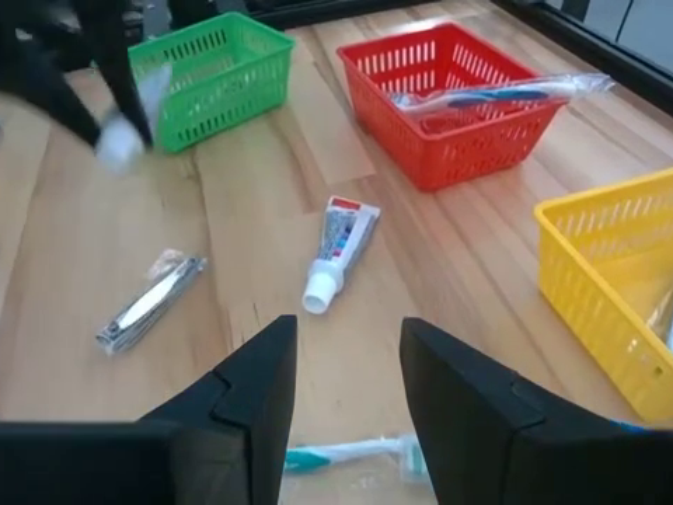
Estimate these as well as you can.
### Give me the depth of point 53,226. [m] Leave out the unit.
0.331

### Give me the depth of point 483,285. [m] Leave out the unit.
0.277

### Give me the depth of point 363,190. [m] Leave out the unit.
0.343

